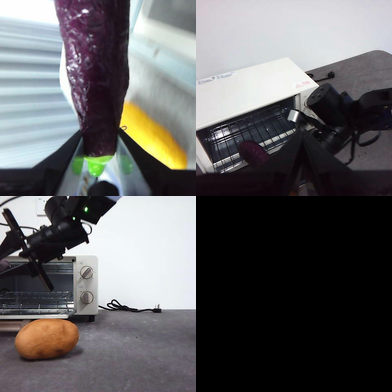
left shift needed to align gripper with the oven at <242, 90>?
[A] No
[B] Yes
[B] Yes
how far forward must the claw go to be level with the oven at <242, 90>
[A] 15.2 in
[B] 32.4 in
[A] 15.2 in
